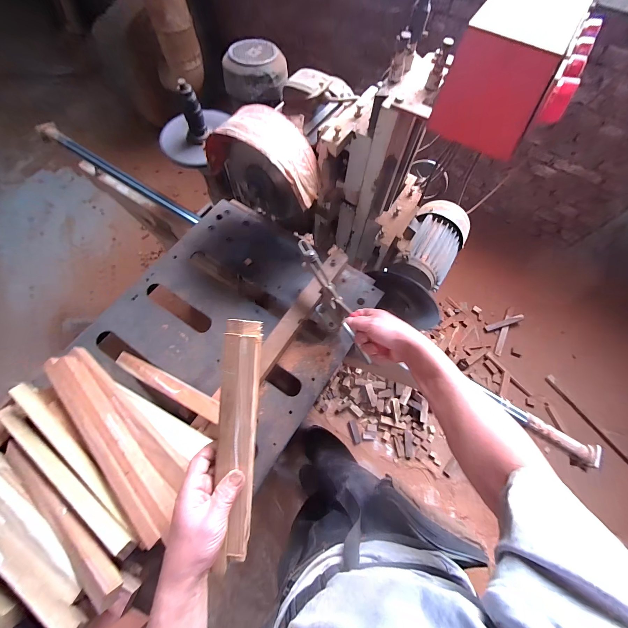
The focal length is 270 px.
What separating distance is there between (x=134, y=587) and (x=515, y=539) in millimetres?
487

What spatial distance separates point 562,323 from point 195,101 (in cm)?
196.0

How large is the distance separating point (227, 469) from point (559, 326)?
6.167 ft

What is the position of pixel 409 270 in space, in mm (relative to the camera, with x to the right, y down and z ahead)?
(264, -121, 741)

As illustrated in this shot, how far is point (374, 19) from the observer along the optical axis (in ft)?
4.770

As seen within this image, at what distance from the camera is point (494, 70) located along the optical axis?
360 mm

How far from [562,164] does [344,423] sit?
5.411 feet

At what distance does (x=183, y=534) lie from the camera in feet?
0.956

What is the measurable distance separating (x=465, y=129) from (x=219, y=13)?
2.181 metres

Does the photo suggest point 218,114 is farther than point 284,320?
Yes

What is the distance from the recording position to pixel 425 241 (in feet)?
2.375

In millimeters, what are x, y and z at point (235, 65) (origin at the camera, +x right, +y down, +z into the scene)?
(-244, -779, 843)

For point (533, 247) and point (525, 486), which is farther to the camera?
point (533, 247)

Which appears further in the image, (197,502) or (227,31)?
(227,31)

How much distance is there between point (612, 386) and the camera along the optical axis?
1.370m

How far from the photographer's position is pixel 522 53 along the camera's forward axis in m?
0.336

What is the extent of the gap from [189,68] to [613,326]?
106.65 inches

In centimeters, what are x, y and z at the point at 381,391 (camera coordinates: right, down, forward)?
(32.1, 36.3, 127.1)

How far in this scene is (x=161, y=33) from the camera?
4.602 ft

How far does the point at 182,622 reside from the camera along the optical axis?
0.277m

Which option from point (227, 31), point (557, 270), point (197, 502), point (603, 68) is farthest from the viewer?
point (227, 31)

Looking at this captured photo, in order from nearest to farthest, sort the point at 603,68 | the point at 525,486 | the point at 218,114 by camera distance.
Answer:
1. the point at 525,486
2. the point at 218,114
3. the point at 603,68

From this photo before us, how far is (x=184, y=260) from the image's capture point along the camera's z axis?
665 mm
